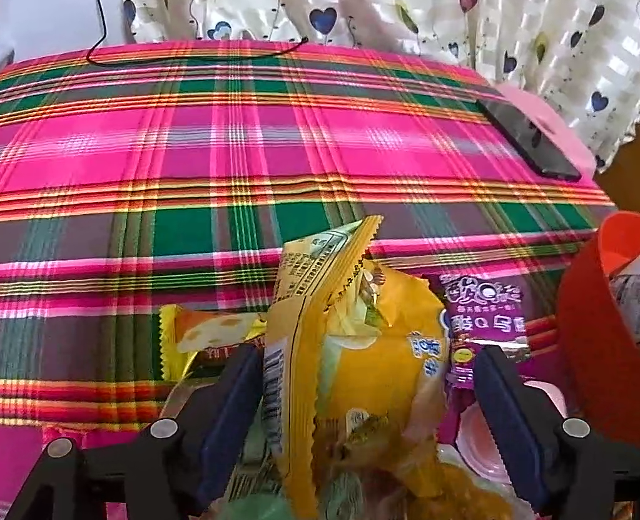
The point at 169,329 from the point at 123,77, distance? Answer in centimeters. -> Roughly 33.2 cm.
Where along the depth axis is the point at 501,492, counting from the camera? Answer in centimeters. -> Roughly 13.9 cm.
What's the depth to the point at 528,333? Answer in centimeters. -> Roughly 21.0 cm.
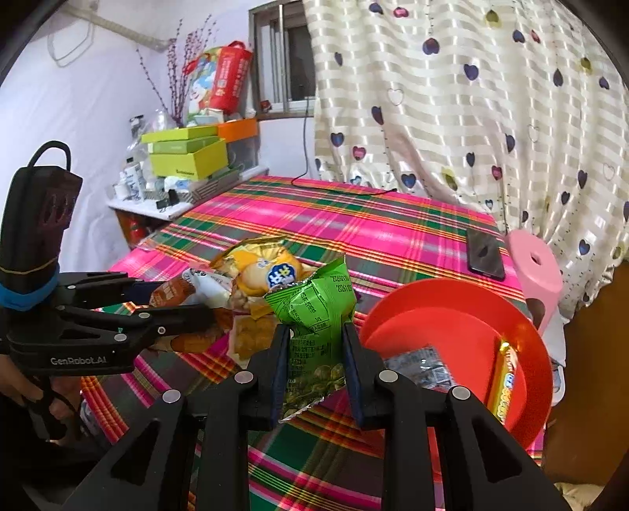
The point at 127,157 from the point at 130,213, distance? Answer in centimeters. -> Roughly 39.2 cm.
Where along the depth axis is the point at 127,157, counting from the camera? Answer in centimeters. -> Roughly 64.2 cm.
What's the depth to the point at 429,138? Answer in centimeters. -> Roughly 54.3 cm.
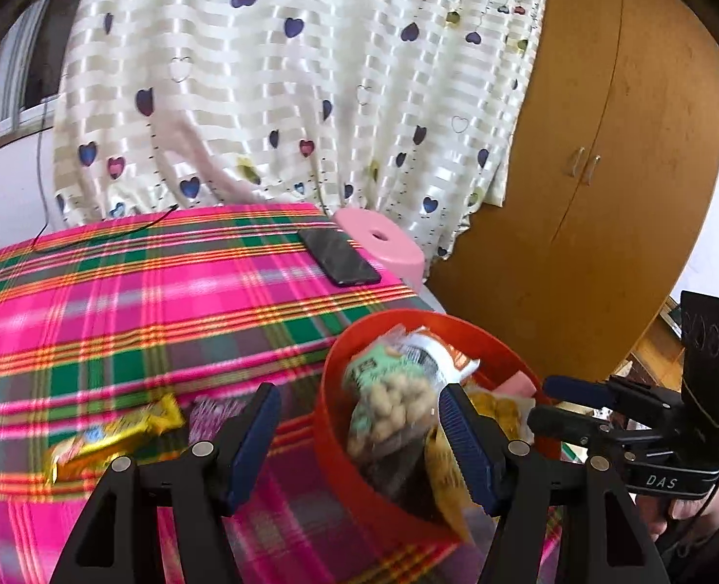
The point at 222,478 from the point at 211,154, distance? Answer in centimeters. -> Roughly 57.7 cm.
Where along the depth axis is the point at 329,213, counting from the camera? Answer in centimeters. -> Roughly 80.3 cm.
What's the depth to the point at 222,478? Answer in centimeters. -> Roughly 6.2 cm.
